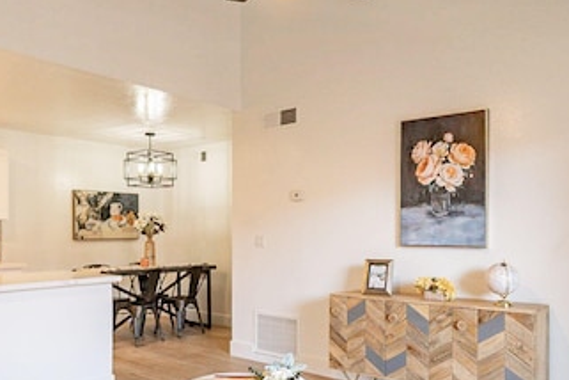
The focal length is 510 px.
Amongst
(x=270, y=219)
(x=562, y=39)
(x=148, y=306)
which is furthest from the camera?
(x=148, y=306)

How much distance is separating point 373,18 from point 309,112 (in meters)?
0.94

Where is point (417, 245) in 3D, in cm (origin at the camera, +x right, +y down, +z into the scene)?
(103, 44, 393)

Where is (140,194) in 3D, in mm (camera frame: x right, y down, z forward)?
(-2178, 92, 7835)

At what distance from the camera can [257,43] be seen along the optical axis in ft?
16.5

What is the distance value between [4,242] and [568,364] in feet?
20.0

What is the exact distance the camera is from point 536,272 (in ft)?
11.2

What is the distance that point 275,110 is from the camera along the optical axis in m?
4.91

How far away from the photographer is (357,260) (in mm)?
4267

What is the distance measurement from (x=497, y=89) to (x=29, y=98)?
13.0 feet

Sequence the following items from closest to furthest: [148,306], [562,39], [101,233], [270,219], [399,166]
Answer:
[562,39], [399,166], [270,219], [148,306], [101,233]

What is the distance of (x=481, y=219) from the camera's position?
3639mm

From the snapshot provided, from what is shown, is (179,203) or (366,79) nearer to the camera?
(366,79)

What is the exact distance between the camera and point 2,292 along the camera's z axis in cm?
338

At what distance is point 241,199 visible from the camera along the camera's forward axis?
16.9 feet

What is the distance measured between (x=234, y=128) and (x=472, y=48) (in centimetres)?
238

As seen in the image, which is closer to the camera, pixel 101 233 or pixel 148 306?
pixel 148 306

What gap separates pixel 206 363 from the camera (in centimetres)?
479

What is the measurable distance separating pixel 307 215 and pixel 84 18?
2.34 m

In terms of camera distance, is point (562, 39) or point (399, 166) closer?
point (562, 39)

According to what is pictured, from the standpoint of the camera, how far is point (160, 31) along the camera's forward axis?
4.36 meters

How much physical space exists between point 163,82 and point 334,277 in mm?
2185

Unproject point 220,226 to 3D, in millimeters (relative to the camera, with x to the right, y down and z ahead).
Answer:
(-880, 523, 7082)
